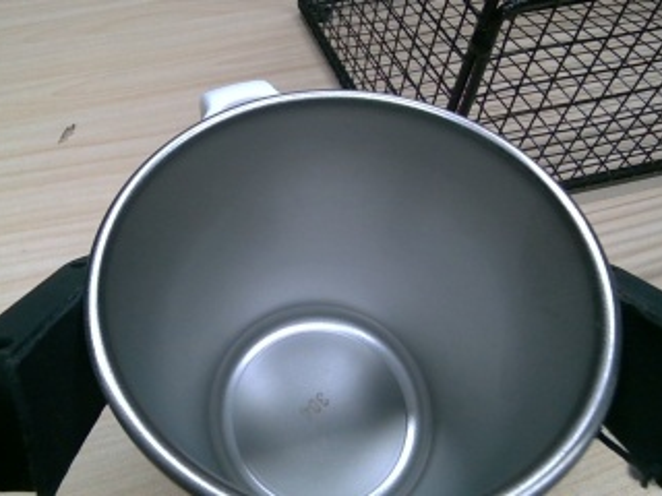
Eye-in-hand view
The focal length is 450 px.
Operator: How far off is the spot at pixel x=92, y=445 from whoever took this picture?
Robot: About 0.145 m
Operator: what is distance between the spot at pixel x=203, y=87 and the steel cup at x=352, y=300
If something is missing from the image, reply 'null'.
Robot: About 0.199 m
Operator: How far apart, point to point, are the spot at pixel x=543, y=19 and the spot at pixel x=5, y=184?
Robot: About 0.361 m
